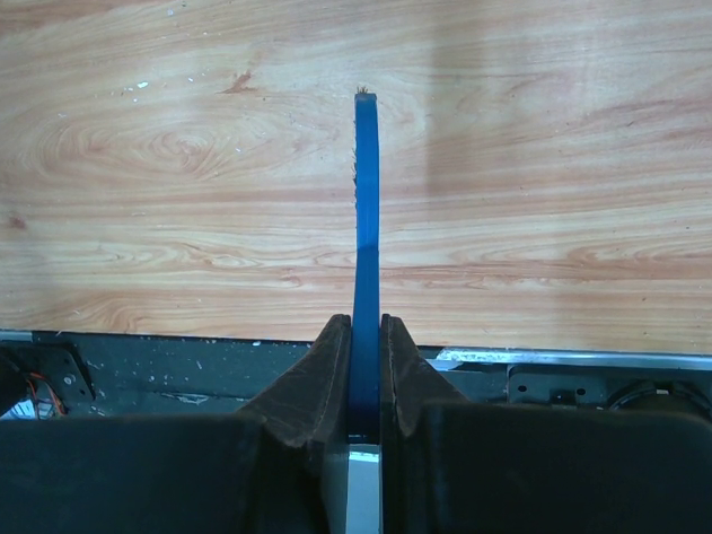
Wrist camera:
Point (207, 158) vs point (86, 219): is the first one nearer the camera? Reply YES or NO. YES
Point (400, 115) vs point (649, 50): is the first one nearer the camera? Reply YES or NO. NO
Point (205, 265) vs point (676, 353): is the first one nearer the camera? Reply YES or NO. NO
